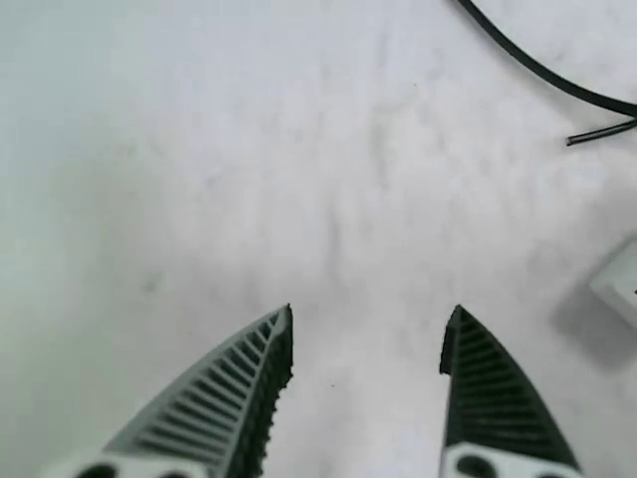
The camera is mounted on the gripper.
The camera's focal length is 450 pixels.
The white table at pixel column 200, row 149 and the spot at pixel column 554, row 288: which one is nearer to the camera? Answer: spot at pixel column 554, row 288
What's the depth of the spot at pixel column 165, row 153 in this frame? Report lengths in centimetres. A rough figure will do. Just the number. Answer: 19
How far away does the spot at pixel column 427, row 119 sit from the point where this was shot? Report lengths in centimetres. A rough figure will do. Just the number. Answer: 18
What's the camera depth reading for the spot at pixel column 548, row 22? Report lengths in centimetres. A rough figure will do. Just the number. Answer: 18
